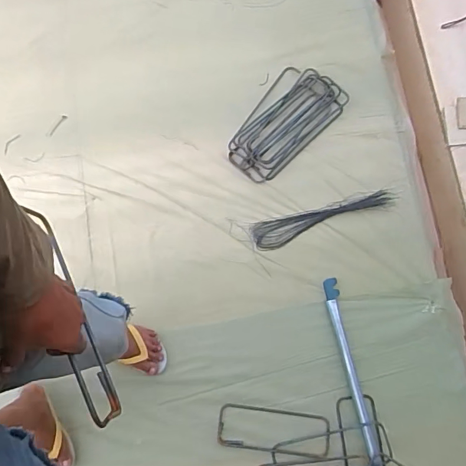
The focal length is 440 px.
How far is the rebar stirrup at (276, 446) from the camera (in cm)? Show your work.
Edge pixels: (218, 422), (330, 438)
Physical size ≈ 30.1 cm
Apparent size = sqrt((330 - 218)^2 + (438 - 422)^2) = 113 px
Depth = focal length * physical size / apparent size = 440 * 30.1 / 113 = 117.2 cm
